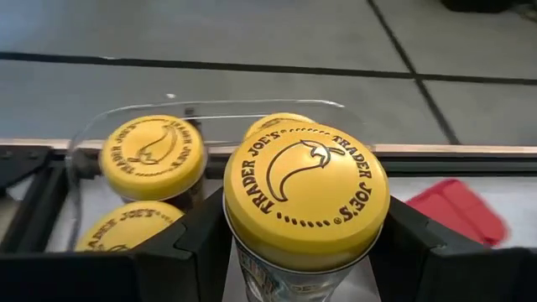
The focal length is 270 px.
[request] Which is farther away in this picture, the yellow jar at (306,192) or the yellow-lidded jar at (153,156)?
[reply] the yellow-lidded jar
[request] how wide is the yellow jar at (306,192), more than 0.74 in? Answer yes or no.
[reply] yes
